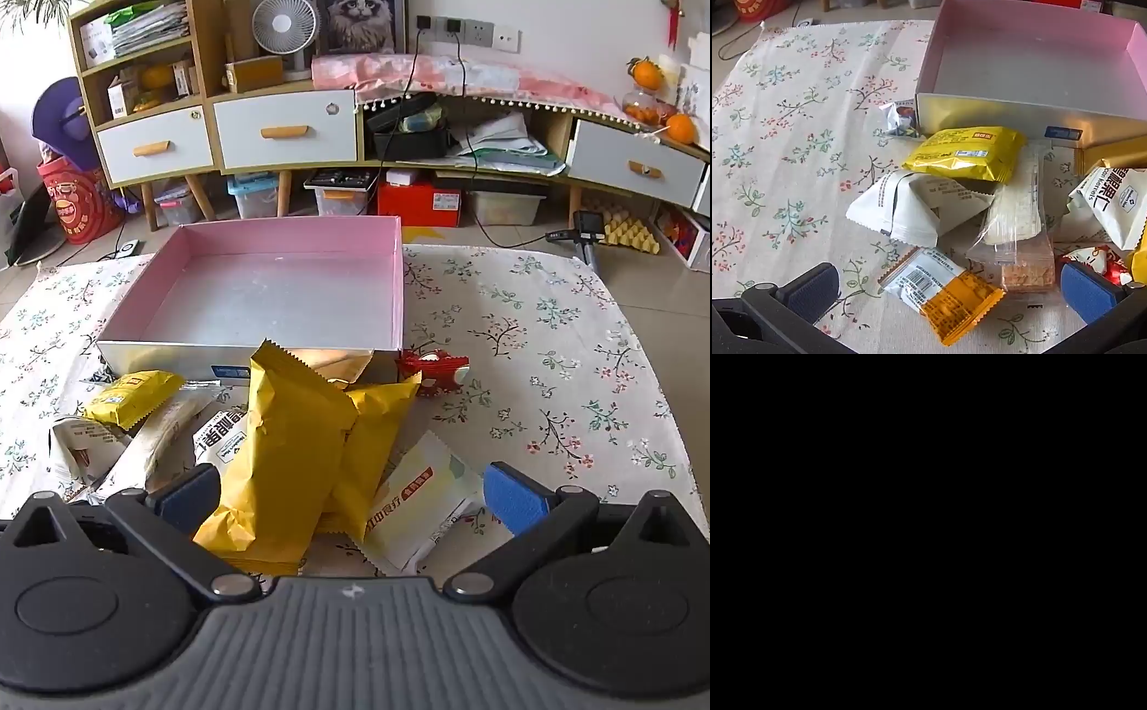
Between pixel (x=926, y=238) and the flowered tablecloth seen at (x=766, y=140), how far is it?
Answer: 213 millimetres.
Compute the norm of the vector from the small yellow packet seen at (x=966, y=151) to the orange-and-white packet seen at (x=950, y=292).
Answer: 97 millimetres.
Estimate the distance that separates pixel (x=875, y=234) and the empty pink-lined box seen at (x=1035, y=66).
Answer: 252 millimetres.
